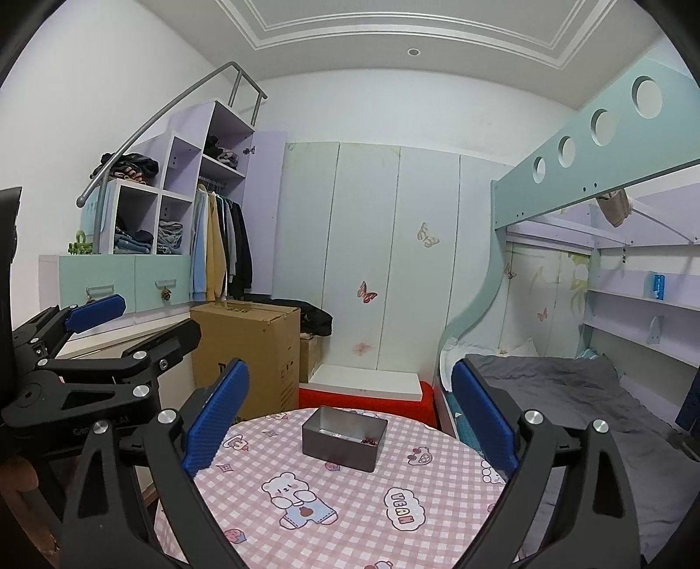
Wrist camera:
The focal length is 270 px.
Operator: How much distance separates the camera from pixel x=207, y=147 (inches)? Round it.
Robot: 49 in
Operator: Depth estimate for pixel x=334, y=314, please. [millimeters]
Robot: 1689 mm
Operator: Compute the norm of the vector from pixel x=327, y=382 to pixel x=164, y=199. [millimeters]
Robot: 1289 mm
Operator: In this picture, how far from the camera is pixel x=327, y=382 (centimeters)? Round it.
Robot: 144 cm
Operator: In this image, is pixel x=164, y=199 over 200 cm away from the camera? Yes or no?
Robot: no
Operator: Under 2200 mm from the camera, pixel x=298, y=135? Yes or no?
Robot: yes
